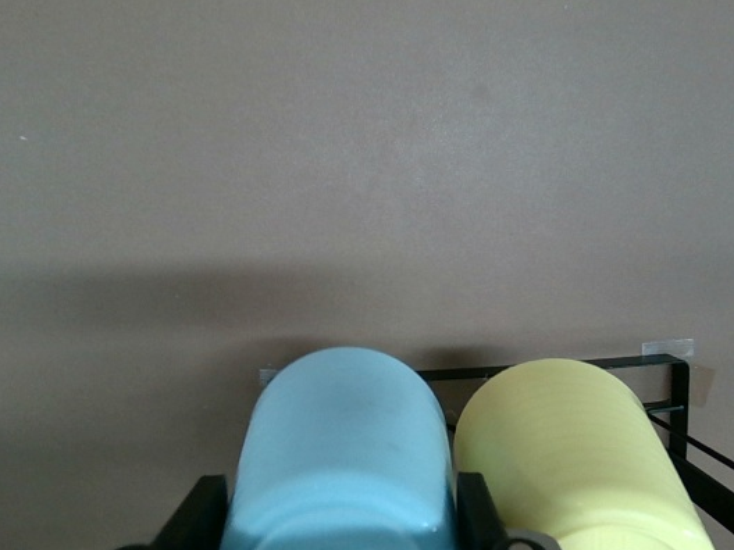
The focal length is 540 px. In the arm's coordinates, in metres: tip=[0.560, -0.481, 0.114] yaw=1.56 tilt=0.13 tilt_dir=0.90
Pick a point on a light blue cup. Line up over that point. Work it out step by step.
Light blue cup: pixel (339, 532)
Going straight down, the gripper lands at: (343, 495)
Error right in the image: about -0.002 m
Error up in the image: about 0.015 m (measured parallel to the ground, though from here the point appears below the landing spot)
Image right, in the arm's axes = (cos(yaw), sin(yaw)) = (cos(1.56), sin(1.56)) = (0.011, 1.000)
Image up, in the arm's axes = (-sin(yaw), cos(yaw)) = (-1.000, 0.011)
Move = error right * image right + error up * image up = -0.002 * (0.011, 1.000) + 0.015 * (-1.000, 0.011) = (-0.015, -0.002) m
Goal = tip + move = (0.560, -0.481) + (-0.015, -0.002) = (0.545, -0.483) m
Length of the move = sqrt((-0.015)^2 + (-0.002)^2) = 0.015 m
Already lined up (within 0.02 m)? 0.015 < 0.02, so yes
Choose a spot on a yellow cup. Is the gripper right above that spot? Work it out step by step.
Yellow cup: pixel (562, 442)
Going straight down, the gripper lands at: (343, 495)
Error right in the image: about 0.065 m
Error up in the image: about 0.017 m
Image right, in the arm's axes = (cos(yaw), sin(yaw)) = (cos(1.56), sin(1.56)) = (0.011, 1.000)
Image up, in the arm's axes = (-sin(yaw), cos(yaw)) = (-1.000, 0.011)
Move = error right * image right + error up * image up = 0.065 * (0.011, 1.000) + 0.017 * (-1.000, 0.011) = (-0.016, 0.065) m
Goal = tip + move = (0.560, -0.481) + (-0.016, 0.065) = (0.544, -0.416) m
Length of the move = sqrt((-0.016)^2 + 0.065^2) = 0.067 m
Lined up (within 0.02 m)? 0.067 >= 0.02, so no
